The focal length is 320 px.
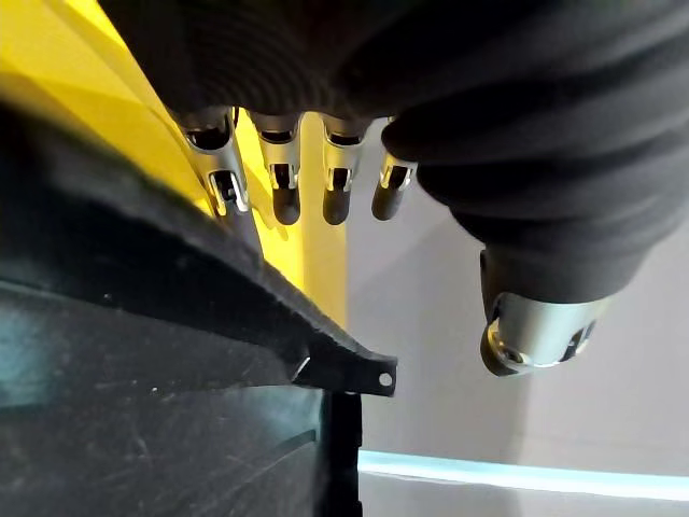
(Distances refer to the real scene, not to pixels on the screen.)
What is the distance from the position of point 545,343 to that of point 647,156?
65mm

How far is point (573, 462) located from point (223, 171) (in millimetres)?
739

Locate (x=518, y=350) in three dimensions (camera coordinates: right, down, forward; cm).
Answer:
(5.7, 2.8, 11.0)

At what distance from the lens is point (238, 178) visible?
129mm

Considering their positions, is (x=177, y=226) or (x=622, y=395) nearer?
(x=177, y=226)

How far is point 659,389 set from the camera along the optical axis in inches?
21.85

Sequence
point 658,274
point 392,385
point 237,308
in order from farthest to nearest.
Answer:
1. point 658,274
2. point 392,385
3. point 237,308

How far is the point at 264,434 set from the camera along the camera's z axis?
0.327 ft

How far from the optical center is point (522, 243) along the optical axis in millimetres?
74

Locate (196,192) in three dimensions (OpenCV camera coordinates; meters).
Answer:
(-0.080, -0.040, 0.168)

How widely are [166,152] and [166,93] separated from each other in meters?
0.10

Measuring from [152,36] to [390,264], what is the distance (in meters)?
0.60

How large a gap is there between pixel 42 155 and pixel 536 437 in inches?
29.01

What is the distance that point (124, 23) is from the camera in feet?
0.20

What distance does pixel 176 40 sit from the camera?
0.06 m

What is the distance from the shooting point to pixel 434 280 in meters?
0.64

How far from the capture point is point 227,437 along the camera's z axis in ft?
0.28

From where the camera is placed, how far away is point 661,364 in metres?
0.55

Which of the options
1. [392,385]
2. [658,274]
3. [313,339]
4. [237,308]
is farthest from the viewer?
[658,274]

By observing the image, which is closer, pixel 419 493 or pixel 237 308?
pixel 237 308

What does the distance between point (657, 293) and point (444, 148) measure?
2.318 ft

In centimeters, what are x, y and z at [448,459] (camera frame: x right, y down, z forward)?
(18.1, 35.7, 61.0)
